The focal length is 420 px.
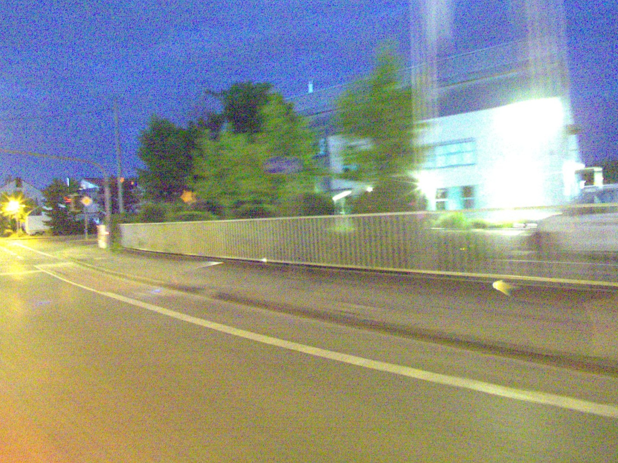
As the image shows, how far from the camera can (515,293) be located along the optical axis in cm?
715

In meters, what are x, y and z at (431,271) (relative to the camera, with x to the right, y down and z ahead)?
(2.68, 0.84, 9.36)

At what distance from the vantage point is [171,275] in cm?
1268

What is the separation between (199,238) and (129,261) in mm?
5503

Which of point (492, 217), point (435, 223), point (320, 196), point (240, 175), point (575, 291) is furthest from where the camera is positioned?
point (240, 175)

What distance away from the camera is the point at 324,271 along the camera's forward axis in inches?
402

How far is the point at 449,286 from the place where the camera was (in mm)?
7996

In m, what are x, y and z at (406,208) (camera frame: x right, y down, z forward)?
(2.11, -0.49, 9.27)

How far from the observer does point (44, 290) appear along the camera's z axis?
36.6 ft

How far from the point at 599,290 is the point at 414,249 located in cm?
365

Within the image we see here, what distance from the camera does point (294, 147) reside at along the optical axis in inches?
576

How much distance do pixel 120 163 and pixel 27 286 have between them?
73.9 feet

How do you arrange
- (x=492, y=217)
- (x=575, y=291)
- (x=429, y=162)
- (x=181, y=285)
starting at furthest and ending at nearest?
(x=181, y=285), (x=429, y=162), (x=492, y=217), (x=575, y=291)

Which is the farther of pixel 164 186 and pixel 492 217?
pixel 164 186

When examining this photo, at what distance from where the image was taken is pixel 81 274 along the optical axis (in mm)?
15189

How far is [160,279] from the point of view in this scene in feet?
38.9

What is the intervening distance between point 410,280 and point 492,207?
2.09 meters

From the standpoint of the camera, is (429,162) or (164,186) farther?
(164,186)

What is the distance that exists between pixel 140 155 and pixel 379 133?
20.7 meters

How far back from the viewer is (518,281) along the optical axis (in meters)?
7.96

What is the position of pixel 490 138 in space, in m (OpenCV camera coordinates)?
(13.47, -6.72, 31.83)

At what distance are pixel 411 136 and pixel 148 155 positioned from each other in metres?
20.4

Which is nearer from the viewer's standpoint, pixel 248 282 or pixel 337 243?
pixel 248 282
